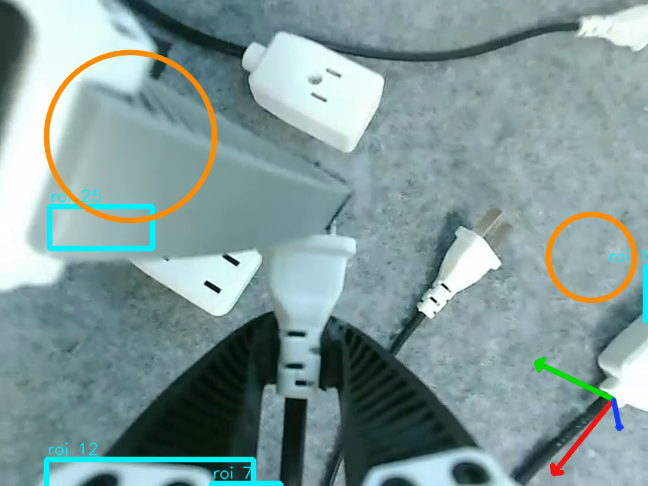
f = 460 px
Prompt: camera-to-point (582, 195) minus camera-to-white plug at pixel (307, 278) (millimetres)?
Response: It's 99 mm deeper.

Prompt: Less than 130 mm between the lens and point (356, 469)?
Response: yes

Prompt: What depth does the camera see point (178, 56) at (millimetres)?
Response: It's 194 mm away.

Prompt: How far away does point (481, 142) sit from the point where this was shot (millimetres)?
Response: About 211 mm.

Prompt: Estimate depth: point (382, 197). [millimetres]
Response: That's 201 mm.

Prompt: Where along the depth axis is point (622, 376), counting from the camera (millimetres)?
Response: It's about 195 mm away.

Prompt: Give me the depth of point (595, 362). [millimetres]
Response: 208 mm or so.

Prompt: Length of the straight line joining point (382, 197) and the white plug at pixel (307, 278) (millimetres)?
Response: That's roughly 93 mm.

